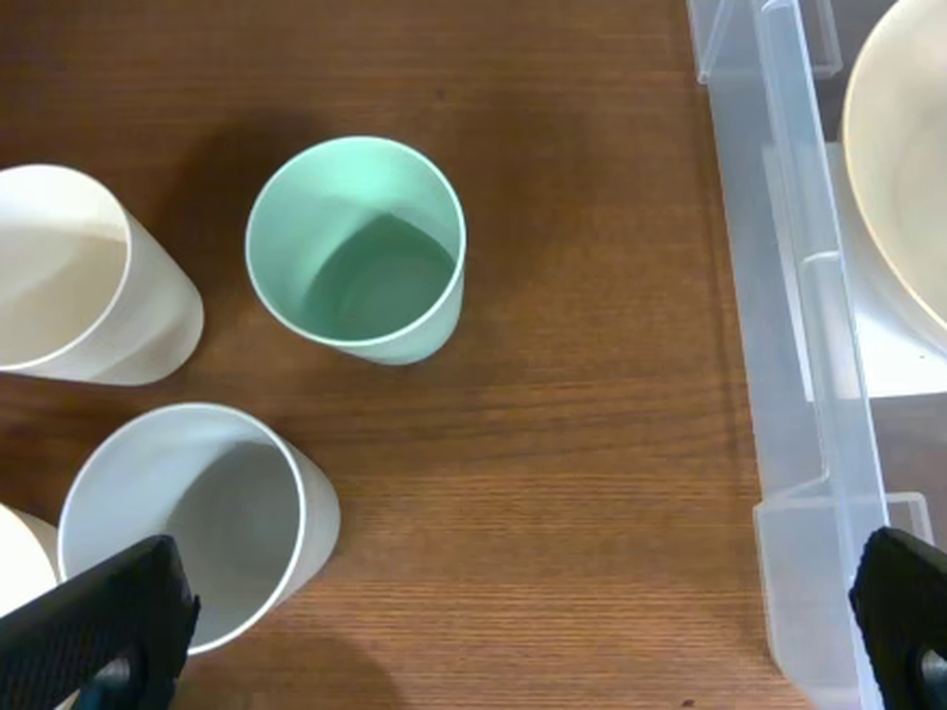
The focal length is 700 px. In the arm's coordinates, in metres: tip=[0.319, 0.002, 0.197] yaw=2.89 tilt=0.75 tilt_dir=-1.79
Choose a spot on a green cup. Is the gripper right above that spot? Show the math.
Green cup: at (359, 223)
Where the gripper would land: (540, 548)
Error right in the picture ≈ -0.080 m
Error up in the picture ≈ 0.133 m
Picture right, in the arm's axes = (cos(yaw), sin(yaw)) = (cos(2.89), sin(2.89)) = (-0.969, 0.249)
Picture up, in the arm's axes = (-sin(yaw), cos(yaw)) = (-0.249, -0.969)
Move = error right × picture right + error up × picture up = -0.080 × (-0.969, 0.249) + 0.133 × (-0.249, -0.969) = (0.044, -0.149) m
Target = tip + move = (0.319, 0.002) + (0.044, -0.149) = (0.363, -0.147) m
Length of the move = √(0.044² + (-0.149)²) = 0.155 m
Lined up (within 0.02 m)? 0.155 ≥ 0.02, so no
